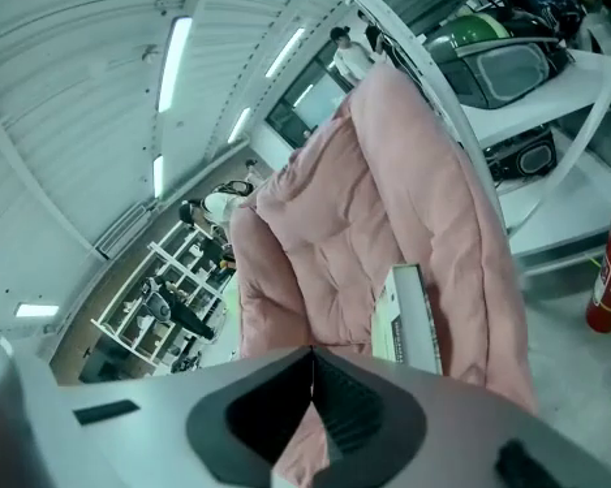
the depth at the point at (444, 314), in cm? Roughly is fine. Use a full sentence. The point at (444, 314) sits 19 cm from the camera.
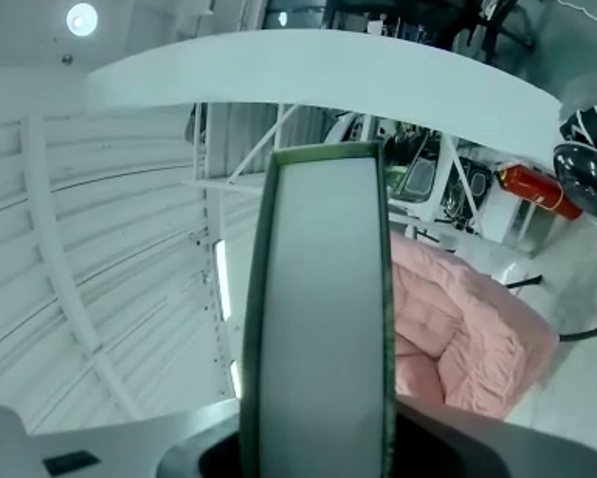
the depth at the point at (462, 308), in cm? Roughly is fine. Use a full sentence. The point at (462, 308) sits 58 cm from the camera.
